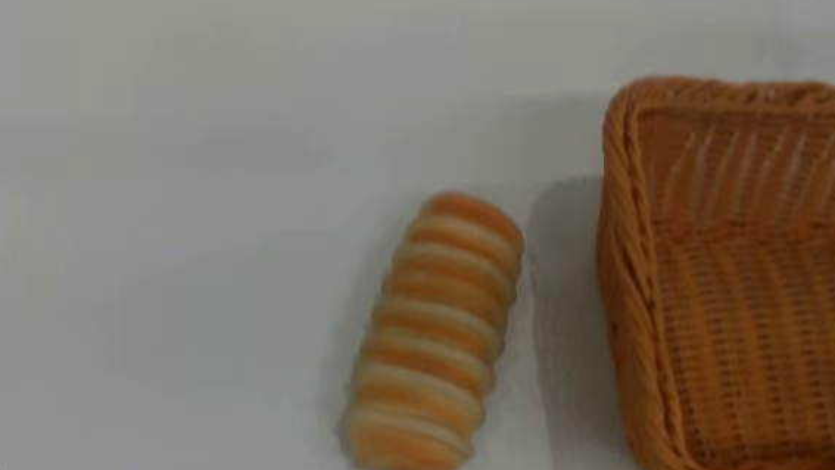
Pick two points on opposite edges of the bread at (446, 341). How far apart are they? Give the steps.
Real size ≈ 6.1 cm
Edges: (371, 319), (497, 356)
Size in pixels = √((497 − 371)² + (356 − 319)²) = 131 px
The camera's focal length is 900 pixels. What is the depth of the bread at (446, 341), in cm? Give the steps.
Distance from the camera = focal length × real size ÷ size in pixels = 900 × 6.1 ÷ 131 = 41.9 cm
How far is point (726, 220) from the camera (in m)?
0.484
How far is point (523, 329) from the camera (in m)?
0.462
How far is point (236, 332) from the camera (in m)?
0.440
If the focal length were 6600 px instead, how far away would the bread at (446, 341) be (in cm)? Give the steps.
Distance from the camera = focal length × real size ÷ size in pixels = 6600 × 6.1 ÷ 131 = 307.3 cm
